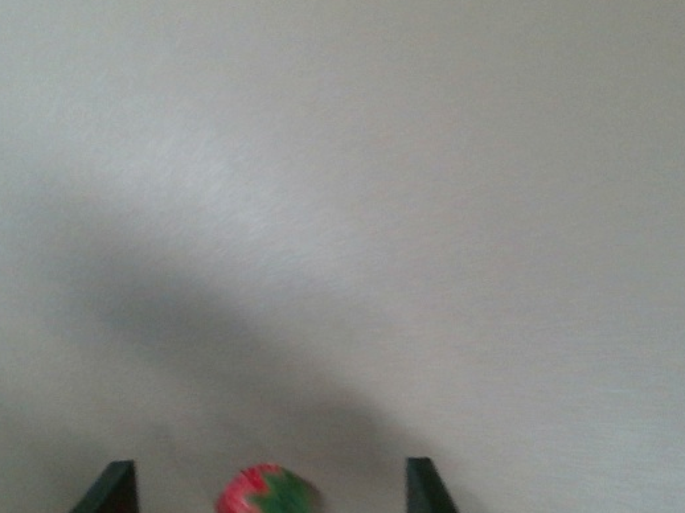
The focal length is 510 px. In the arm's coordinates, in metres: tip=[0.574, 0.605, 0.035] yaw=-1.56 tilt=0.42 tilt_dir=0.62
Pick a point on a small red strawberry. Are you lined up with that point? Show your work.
Small red strawberry: pixel (263, 508)
Where the gripper would land: (291, 467)
Error right in the picture ≈ -0.006 m
Error up in the picture ≈ -0.012 m
Picture right, in the arm's axes = (cos(yaw), sin(yaw)) = (cos(-1.56), sin(-1.56)) = (0.011, -1.000)
Picture up, in the arm's axes = (-sin(yaw), cos(yaw)) = (1.000, 0.011)
Move = error right × picture right + error up × picture up = -0.006 × (0.011, -1.000) + (-0.012) × (1.000, 0.011) = (-0.012, 0.006) m
New position = tip + move = (0.574, 0.605) + (-0.012, 0.006) = (0.562, 0.611) m
Distance to move = √((-0.012)² + 0.006²) = 0.013 m
Lined up (within 0.02 m)? 0.013 < 0.02, so yes
